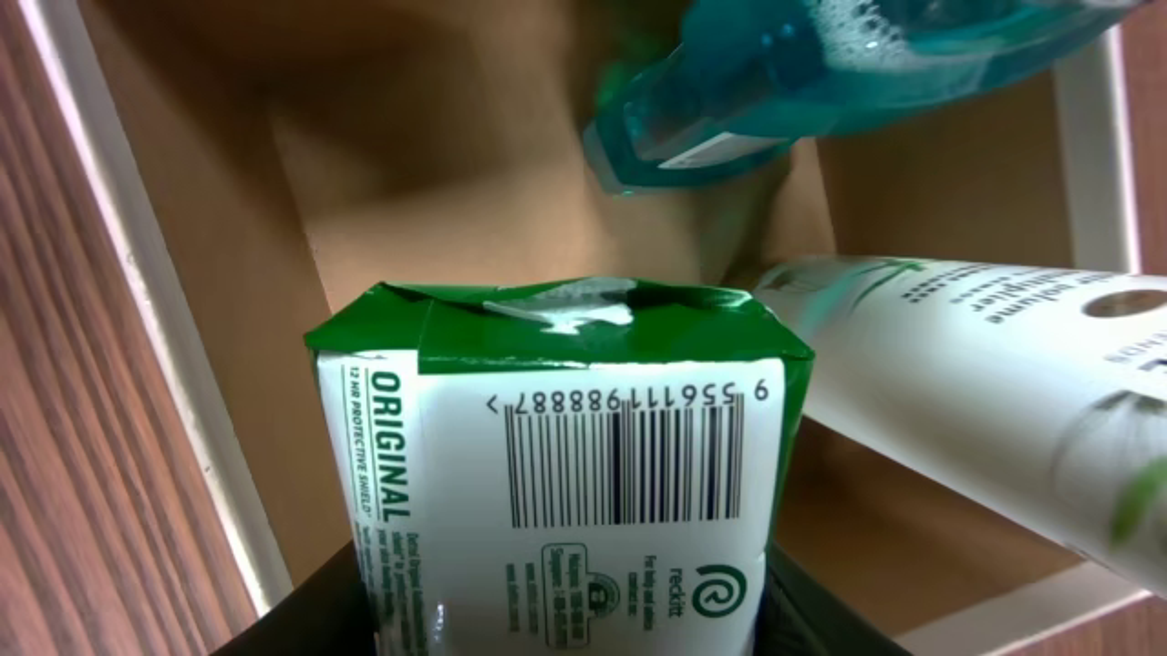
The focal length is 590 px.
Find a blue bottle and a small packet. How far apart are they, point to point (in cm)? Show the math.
Blue bottle: at (788, 70), depth ≈ 8.2 cm
Small packet: at (560, 416), depth ≈ 6.2 cm
Offset in the image plane ≈ 5.5 cm
Depth offset = 8.2 − 6.2 = 2.0 cm
Distance = √(offset in the image plane² + depth offset²) = √(5.5² + 2.0²) = 5.9 cm
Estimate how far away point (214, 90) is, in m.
0.148
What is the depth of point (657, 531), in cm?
6.6
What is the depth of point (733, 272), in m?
0.218
